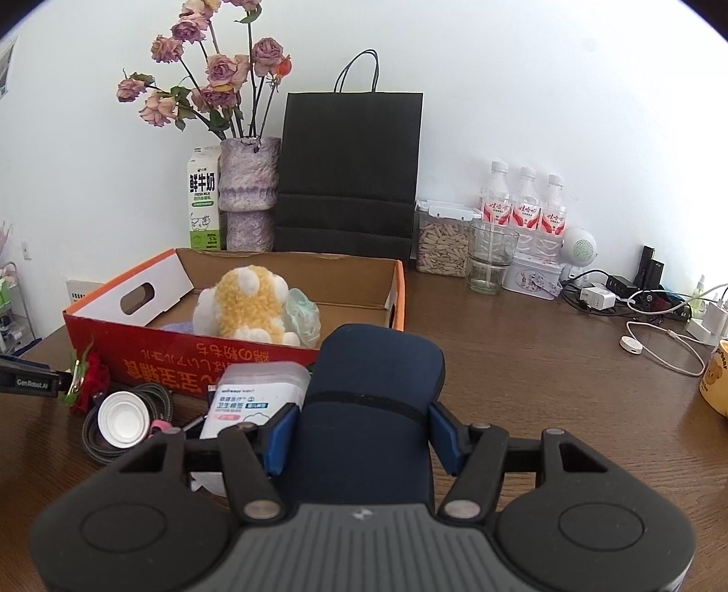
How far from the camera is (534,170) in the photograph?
1.986 ft

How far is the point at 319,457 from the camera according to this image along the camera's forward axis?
105mm

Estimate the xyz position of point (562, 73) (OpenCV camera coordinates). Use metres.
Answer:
(0.416, -0.486, 0.516)

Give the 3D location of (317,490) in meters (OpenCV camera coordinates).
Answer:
(-0.015, 0.063, 0.098)

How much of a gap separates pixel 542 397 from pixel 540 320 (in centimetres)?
20.6

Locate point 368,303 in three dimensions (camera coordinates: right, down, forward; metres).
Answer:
(0.006, 0.009, 0.453)

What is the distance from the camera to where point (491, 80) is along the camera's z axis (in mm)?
559

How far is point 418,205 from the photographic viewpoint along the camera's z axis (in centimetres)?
59.8

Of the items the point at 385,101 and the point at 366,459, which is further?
the point at 385,101

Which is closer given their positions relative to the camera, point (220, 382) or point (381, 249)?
point (220, 382)

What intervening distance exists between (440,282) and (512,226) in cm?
19.7

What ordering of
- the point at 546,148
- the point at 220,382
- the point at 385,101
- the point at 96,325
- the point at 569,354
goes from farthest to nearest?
the point at 546,148, the point at 385,101, the point at 569,354, the point at 96,325, the point at 220,382

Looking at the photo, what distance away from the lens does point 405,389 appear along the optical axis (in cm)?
12.5

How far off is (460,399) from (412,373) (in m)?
0.19

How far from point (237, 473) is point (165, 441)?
2.7 centimetres

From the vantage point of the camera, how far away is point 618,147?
544mm

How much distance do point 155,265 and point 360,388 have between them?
405 mm

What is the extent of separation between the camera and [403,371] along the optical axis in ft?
0.43

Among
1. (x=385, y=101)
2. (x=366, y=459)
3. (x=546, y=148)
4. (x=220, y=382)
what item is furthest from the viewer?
(x=546, y=148)

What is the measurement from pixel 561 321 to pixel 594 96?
1.701ft

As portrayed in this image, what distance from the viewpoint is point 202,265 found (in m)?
0.46

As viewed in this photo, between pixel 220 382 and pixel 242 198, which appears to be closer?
pixel 220 382

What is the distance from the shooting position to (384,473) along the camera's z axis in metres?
0.10
